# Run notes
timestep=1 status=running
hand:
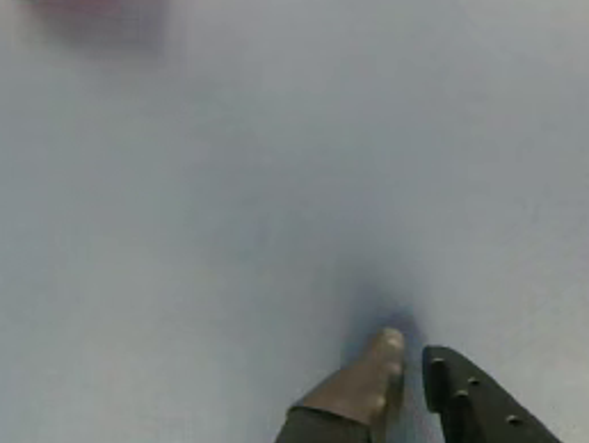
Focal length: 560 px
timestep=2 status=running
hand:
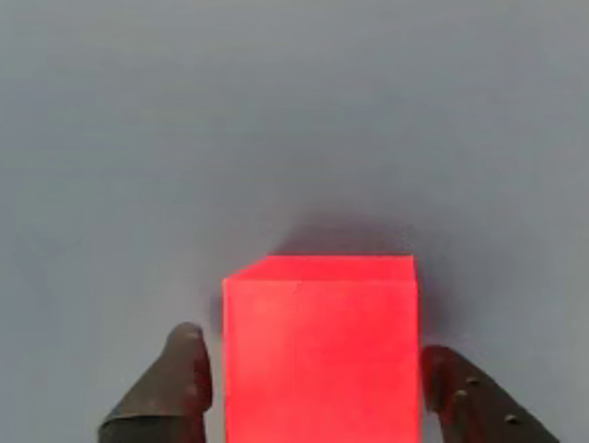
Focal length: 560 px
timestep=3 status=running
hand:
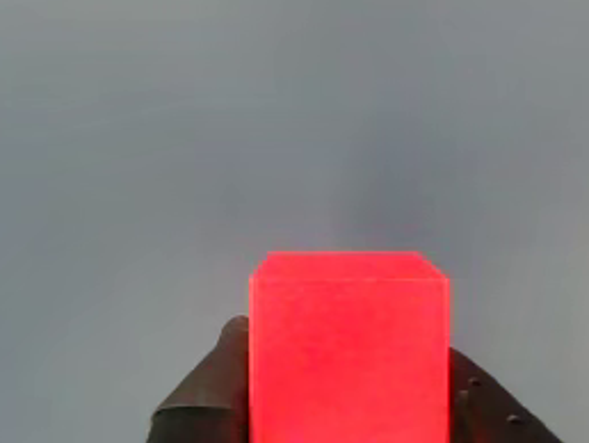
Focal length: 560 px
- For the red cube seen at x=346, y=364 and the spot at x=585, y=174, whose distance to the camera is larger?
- My answer is the spot at x=585, y=174.
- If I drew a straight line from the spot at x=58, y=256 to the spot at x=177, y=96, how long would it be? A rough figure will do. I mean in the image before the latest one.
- ~5 cm
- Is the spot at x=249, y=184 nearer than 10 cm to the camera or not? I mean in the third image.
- no
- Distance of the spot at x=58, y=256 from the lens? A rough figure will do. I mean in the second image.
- I'd estimate 15 cm.
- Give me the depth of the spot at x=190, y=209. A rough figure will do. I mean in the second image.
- Its depth is about 15 cm.
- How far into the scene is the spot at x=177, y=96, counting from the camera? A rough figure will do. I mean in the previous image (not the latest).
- About 14 cm from the camera.
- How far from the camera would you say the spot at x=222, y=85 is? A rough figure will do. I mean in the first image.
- The camera is 14 cm from the spot at x=222, y=85.
